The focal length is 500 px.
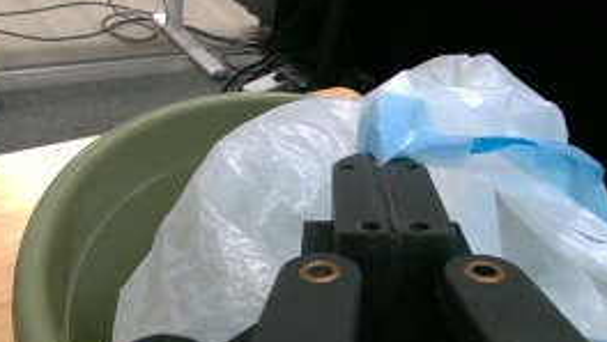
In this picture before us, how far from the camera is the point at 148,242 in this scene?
24.2 centimetres

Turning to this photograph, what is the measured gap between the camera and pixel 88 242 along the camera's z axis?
0.647ft

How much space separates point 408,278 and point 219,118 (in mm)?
183

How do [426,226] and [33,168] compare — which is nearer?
[426,226]

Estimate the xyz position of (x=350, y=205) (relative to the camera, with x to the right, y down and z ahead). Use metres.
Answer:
(0.009, 0.007, 0.095)

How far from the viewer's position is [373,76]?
182.0 centimetres

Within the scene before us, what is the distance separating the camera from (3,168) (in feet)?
1.520

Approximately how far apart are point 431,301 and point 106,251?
0.164 m

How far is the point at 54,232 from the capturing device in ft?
0.549

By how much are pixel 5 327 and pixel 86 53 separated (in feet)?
5.548

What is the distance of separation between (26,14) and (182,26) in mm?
553

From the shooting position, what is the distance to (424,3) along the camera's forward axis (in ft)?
5.035

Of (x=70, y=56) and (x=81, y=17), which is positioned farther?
(x=81, y=17)

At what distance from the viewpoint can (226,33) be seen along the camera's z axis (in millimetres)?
2231

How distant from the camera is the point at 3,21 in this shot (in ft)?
6.228

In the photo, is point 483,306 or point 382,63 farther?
point 382,63

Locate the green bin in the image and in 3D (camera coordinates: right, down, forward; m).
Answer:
[77, 246], at (-0.082, 0.028, 0.188)

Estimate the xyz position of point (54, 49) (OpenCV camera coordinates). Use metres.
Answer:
(-0.856, -0.416, 1.834)
